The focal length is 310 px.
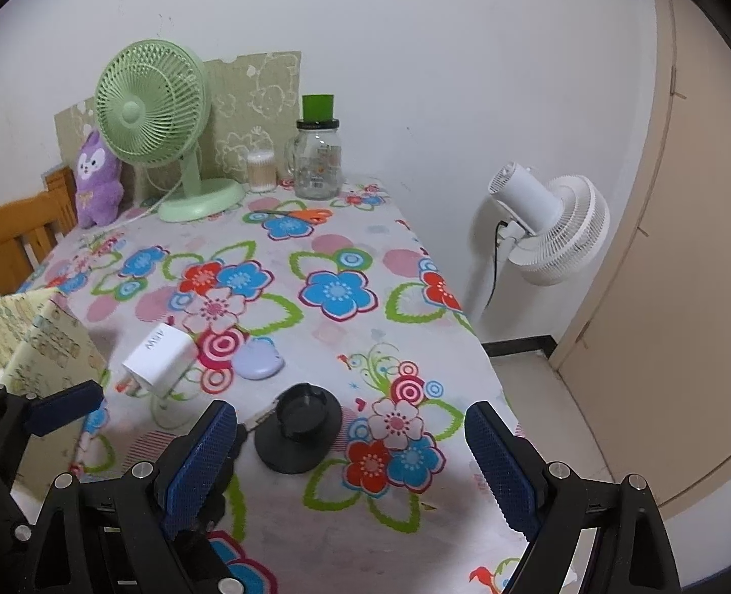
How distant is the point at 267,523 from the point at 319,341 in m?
0.159

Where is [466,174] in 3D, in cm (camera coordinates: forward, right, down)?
(68.8, 24.5, -29.9)

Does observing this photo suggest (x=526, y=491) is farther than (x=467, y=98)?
No

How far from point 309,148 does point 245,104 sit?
20.6 cm

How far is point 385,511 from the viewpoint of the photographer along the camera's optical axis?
161 mm

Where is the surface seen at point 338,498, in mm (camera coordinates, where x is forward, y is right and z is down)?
(166, -16, 126)

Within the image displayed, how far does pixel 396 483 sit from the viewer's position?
17.6 centimetres

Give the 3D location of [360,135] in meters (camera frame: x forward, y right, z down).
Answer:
(0.597, -0.006, -0.341)

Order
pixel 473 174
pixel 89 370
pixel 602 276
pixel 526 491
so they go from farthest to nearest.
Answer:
pixel 602 276 > pixel 473 174 > pixel 89 370 > pixel 526 491

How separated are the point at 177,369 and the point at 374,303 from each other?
196 mm

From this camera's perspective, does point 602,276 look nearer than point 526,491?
No

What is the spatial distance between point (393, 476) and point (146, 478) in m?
0.162

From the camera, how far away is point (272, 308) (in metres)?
0.299

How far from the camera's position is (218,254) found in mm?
375

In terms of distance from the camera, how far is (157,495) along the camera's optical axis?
0.054 m

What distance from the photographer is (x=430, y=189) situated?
27.67 inches

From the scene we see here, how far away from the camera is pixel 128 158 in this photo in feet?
1.154

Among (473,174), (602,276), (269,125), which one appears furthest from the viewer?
(602,276)

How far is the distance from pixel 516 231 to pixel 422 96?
1.156 ft

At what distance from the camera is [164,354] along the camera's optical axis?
0.689 feet

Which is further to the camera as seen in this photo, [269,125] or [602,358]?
[602,358]

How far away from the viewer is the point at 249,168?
53.0 cm

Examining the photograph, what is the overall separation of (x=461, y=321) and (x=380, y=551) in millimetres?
225
